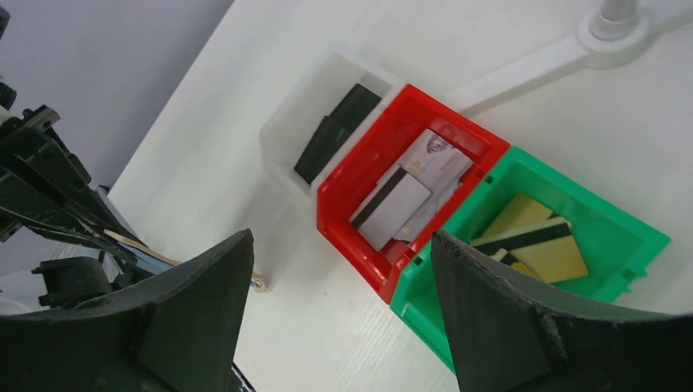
(1) Which of the red bin located at (414, 113) and the green bin located at (619, 242) is at the front, depth-wise?
Solution: The green bin
(2) What's the biggest dimension of the red bin located at (414, 113)? Roughly is fine. Say it as you would aloud.
Solution: Eighteen centimetres
